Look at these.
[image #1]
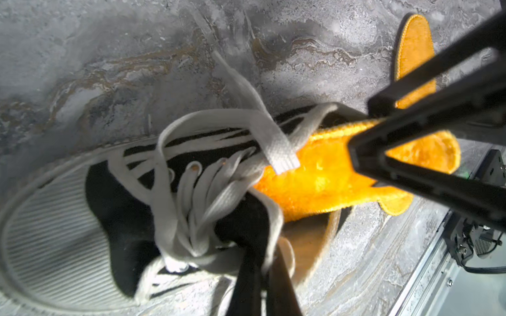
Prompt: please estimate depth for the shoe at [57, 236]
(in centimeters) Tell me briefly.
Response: Around 13.7 cm.

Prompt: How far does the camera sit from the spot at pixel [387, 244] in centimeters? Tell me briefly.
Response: I'd say 27.5 cm.

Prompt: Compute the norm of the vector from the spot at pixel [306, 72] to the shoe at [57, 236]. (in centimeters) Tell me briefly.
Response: It comes to 20.8 cm.

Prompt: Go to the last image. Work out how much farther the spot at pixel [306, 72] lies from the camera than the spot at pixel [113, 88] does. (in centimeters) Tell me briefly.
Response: Estimated 5.5 cm.

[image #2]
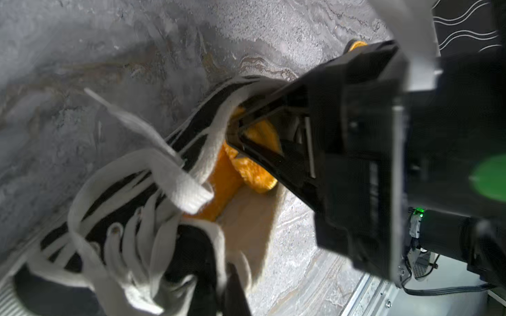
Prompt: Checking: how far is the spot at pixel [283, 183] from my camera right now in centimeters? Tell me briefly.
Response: Its depth is about 13.3 cm.

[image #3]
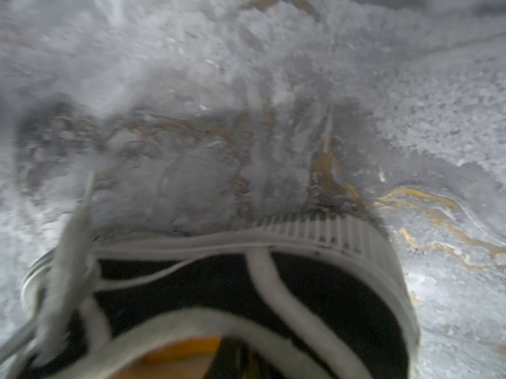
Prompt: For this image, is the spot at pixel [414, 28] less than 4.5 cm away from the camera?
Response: Nope.

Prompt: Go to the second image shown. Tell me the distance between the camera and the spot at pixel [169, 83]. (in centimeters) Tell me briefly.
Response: The spot at pixel [169, 83] sits about 17.4 cm away.

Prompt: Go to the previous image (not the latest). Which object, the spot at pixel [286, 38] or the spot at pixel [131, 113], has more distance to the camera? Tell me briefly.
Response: That's the spot at pixel [286, 38].

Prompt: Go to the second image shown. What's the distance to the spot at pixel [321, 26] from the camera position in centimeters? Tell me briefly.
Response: 27.9 cm from the camera.

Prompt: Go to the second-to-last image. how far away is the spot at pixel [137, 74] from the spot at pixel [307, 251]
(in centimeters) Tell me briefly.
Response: Roughly 24.8 cm in a straight line.

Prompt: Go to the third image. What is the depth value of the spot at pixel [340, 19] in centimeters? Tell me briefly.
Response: Maybe 9.4 cm.

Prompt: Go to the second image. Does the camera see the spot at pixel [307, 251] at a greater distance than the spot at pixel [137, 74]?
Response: Yep.

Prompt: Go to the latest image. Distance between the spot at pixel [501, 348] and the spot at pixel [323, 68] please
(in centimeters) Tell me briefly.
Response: Estimated: 16.1 cm.

